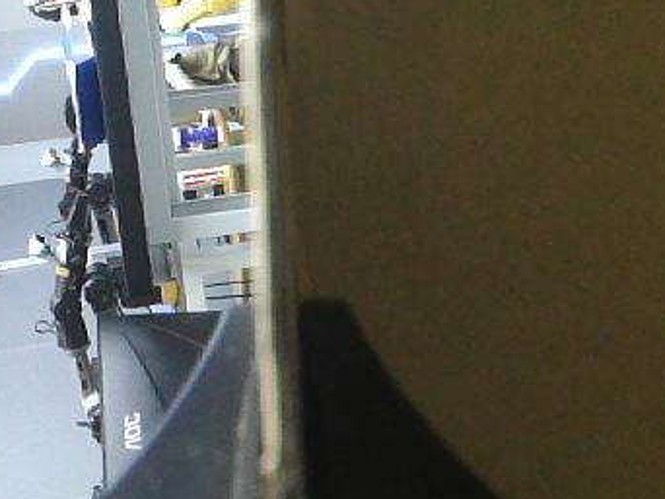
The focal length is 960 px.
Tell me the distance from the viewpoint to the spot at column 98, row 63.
Somewhere near 1705 millimeters.
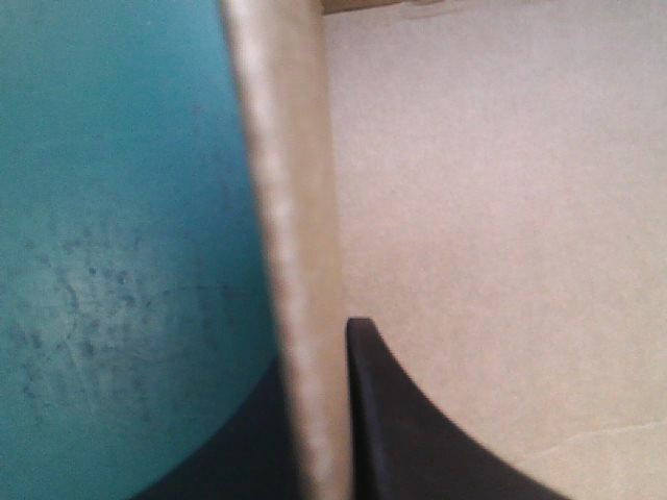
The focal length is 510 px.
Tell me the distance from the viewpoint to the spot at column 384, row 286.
Somewhere near 167 millimeters.
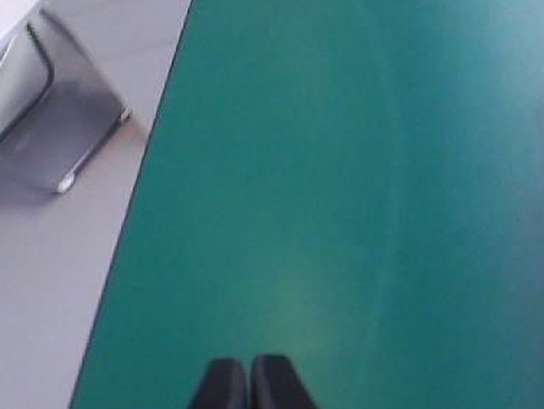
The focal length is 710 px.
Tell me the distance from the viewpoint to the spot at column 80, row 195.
Somewhere near 1885 millimeters.
